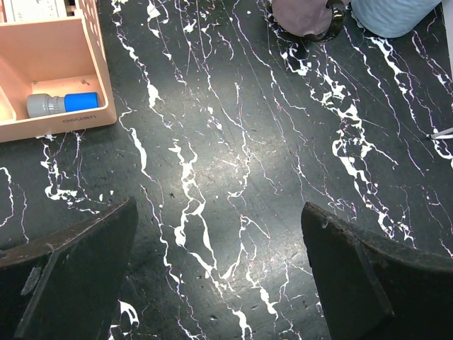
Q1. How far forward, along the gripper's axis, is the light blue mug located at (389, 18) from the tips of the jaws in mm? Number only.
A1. 299

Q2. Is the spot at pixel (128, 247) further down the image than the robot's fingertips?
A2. yes

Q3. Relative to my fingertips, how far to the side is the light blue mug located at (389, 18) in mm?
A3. 216 to the right

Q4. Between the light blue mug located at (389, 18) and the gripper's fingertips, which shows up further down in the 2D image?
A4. the gripper's fingertips

